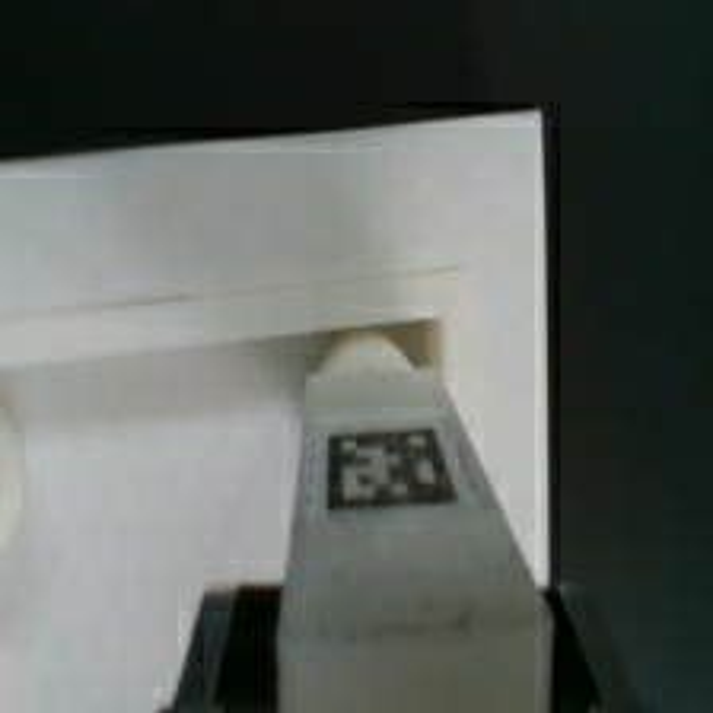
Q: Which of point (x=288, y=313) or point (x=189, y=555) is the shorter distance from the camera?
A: Point (x=288, y=313)
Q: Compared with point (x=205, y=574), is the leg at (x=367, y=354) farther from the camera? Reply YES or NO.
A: NO
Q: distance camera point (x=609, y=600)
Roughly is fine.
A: 16 cm
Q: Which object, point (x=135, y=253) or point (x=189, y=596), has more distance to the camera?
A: Point (x=189, y=596)
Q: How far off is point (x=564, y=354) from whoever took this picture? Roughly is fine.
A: 16 cm
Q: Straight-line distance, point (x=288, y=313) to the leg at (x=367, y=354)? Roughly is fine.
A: 2 cm
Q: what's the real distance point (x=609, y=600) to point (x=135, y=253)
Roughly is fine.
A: 15 cm
